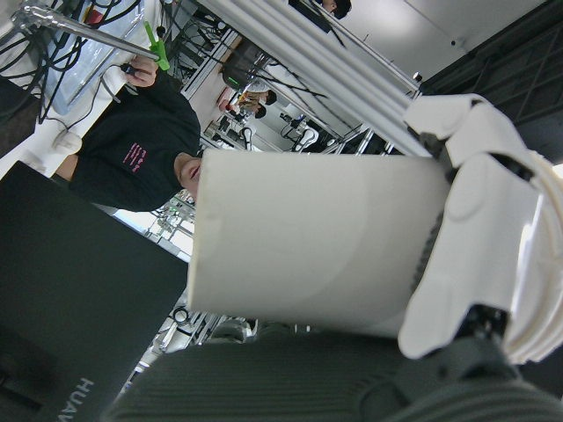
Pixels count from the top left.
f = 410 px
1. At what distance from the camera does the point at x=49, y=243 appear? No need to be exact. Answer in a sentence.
The camera is 23 inches from the point at x=49, y=243.
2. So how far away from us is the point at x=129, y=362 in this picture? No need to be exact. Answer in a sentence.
It's about 23 inches away.
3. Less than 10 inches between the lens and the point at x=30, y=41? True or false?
False.
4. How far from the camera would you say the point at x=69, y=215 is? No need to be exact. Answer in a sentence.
It's about 24 inches away.
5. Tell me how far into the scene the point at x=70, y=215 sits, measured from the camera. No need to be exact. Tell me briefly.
24 inches, roughly.
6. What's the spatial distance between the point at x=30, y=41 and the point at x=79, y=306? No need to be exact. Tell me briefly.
Just about 15 inches.
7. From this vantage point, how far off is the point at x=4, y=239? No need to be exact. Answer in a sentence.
The point at x=4, y=239 sits about 23 inches away.
